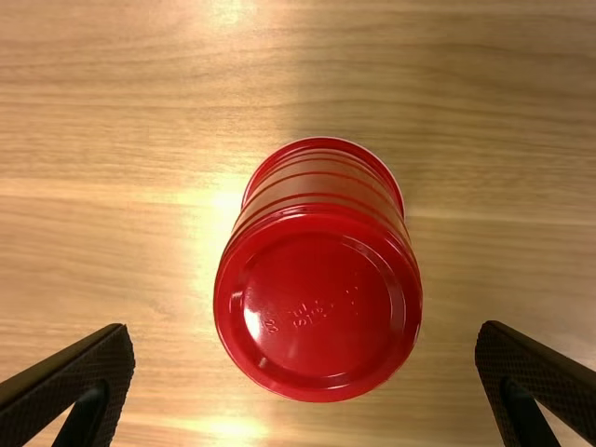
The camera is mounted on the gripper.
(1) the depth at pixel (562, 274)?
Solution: 212mm
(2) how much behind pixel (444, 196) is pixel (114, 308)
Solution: 33mm
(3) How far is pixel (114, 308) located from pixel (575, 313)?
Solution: 289mm
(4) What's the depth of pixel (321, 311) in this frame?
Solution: 104mm
